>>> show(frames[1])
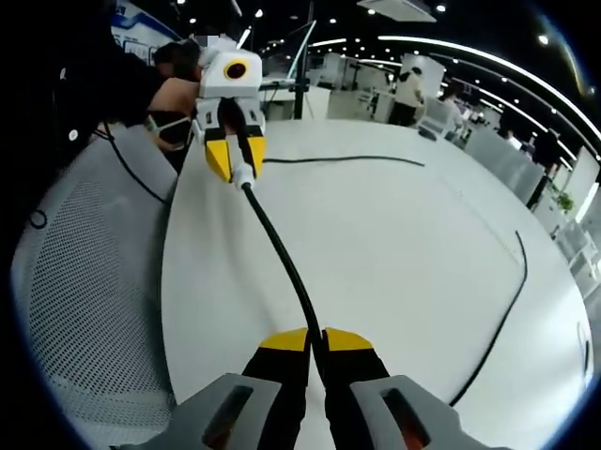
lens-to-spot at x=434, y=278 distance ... 21 cm
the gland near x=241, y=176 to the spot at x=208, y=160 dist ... 5 cm
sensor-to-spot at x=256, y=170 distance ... 19 cm
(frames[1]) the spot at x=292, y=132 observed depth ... 51 cm
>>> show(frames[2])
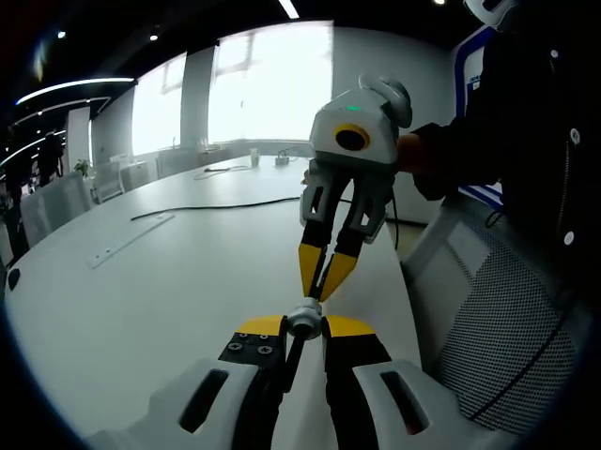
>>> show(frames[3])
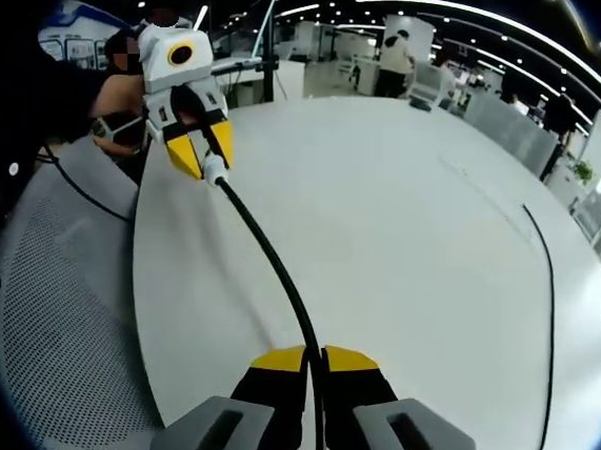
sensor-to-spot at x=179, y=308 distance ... 18 cm
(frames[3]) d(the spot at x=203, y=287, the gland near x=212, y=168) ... 11 cm
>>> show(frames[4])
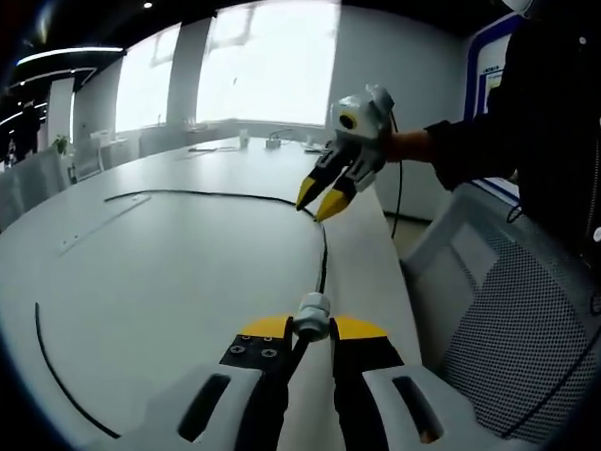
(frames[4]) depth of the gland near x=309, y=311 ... 12 cm
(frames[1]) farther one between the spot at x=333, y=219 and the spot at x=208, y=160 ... The spot at x=333, y=219
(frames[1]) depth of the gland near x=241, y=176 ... 17 cm
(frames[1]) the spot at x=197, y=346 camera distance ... 14 cm
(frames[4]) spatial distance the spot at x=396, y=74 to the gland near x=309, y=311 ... 258 cm
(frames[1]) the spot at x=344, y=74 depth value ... 418 cm
